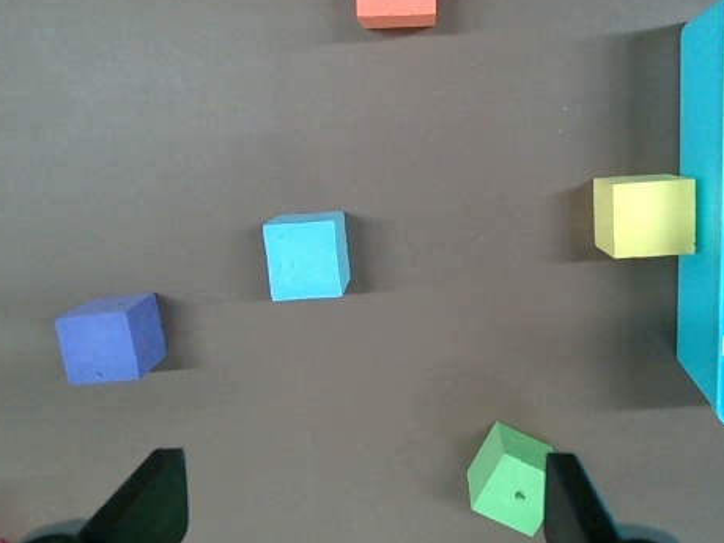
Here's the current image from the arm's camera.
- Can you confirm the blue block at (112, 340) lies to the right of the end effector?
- no
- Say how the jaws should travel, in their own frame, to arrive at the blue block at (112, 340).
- left: 235 mm, down: 59 mm, forward: 339 mm
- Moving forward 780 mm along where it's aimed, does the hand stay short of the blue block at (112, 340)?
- no
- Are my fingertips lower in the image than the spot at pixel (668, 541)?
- no
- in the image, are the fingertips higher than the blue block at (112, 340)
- no
